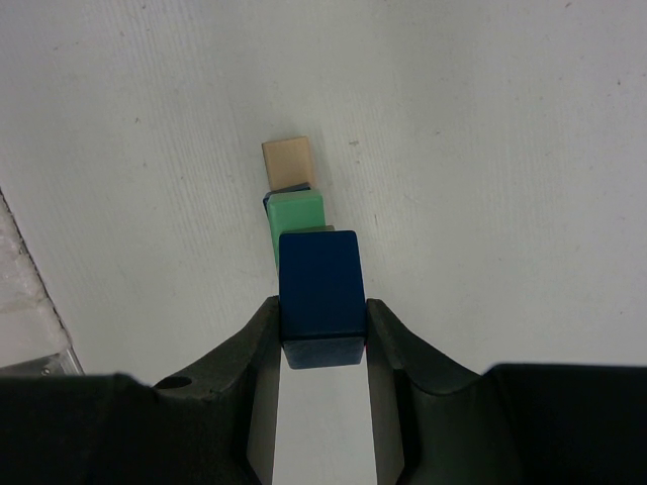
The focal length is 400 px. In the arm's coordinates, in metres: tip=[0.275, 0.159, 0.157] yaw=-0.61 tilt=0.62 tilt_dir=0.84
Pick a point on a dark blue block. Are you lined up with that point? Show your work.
Dark blue block: at (319, 284)
Going straight down, the gripper lands at: (327, 296)
Error right in the picture ≈ -0.004 m
Error up in the picture ≈ 0.009 m
Picture right, in the arm's axes = (cos(yaw), sin(yaw)) = (cos(-0.61), sin(-0.61)) = (0.820, -0.573)
Picture up, in the arm's axes = (-sin(yaw), cos(yaw)) = (0.573, 0.820)
Move = error right · picture right + error up · picture up = -0.004 · (0.820, -0.573) + 0.009 · (0.573, 0.820) = (0.002, 0.010) m
New position = tip + move = (0.275, 0.159) + (0.002, 0.010) = (0.277, 0.169) m
Length of the move = √(0.002² + 0.010²) = 0.010 m
Lined up (within 0.02 m)? 0.010 < 0.02, so yes
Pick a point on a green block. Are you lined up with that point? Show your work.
Green block: at (295, 212)
Going straight down, the gripper lands at: (327, 296)
Error right in the picture ≈ -0.012 m
Error up in the picture ≈ 0.021 m
Picture right, in the arm's axes = (cos(yaw), sin(yaw)) = (cos(-0.61), sin(-0.61)) = (0.820, -0.573)
Picture up, in the arm's axes = (-sin(yaw), cos(yaw)) = (0.573, 0.820)
Move = error right · picture right + error up · picture up = -0.012 · (0.820, -0.573) + 0.021 · (0.573, 0.820) = (0.002, 0.024) m
New position = tip + move = (0.275, 0.159) + (0.002, 0.024) = (0.277, 0.183) m
Length of the move = √(0.002² + 0.024²) = 0.024 m
Lined up (within 0.02 m)? 0.024 ≥ 0.02, so no
